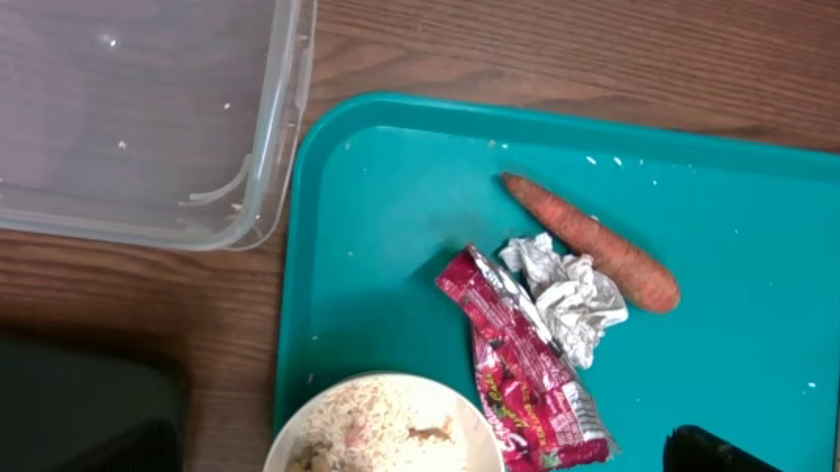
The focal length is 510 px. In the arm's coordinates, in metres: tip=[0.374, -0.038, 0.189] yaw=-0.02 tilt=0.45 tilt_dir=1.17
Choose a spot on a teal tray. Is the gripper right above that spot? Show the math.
Teal tray: at (737, 208)
Spot straight below the gripper: (362, 311)
Offset right in the picture ≈ 0.236 m
Offset up in the picture ≈ 0.064 m
Picture right, in the arm's axes = (cos(yaw), sin(yaw)) = (cos(-0.02), sin(-0.02)) = (1.000, -0.020)
Picture up, in the arm's axes = (-sin(yaw), cos(yaw)) = (0.020, 1.000)
Move = offset right × picture right + offset up × picture up = 0.236 × (1.000, -0.020) + 0.064 × (0.020, 1.000) = (0.237, 0.059) m
New position = tip + move = (0.374, -0.038) + (0.237, 0.059) = (0.611, 0.021) m
Length of the move = √(0.237² + 0.059²) = 0.244 m
Lined up (within 0.02 m)? 0.244 ≥ 0.02, so no
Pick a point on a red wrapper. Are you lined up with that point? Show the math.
Red wrapper: at (539, 405)
Spot straight below the gripper: (362, 311)
Offset right in the picture ≈ 0.093 m
Offset up in the picture ≈ -0.047 m
Picture right, in the arm's axes = (cos(yaw), sin(yaw)) = (cos(-0.02), sin(-0.02)) = (1.000, -0.020)
Picture up, in the arm's axes = (-sin(yaw), cos(yaw)) = (0.020, 1.000)
Move = offset right × picture right + offset up × picture up = 0.093 × (1.000, -0.020) + (-0.047) × (0.020, 1.000) = (0.092, -0.049) m
New position = tip + move = (0.374, -0.038) + (0.092, -0.049) = (0.466, -0.087) m
Length of the move = √(0.092² + (-0.049)²) = 0.104 m
Lined up (within 0.02 m)? 0.104 ≥ 0.02, so no
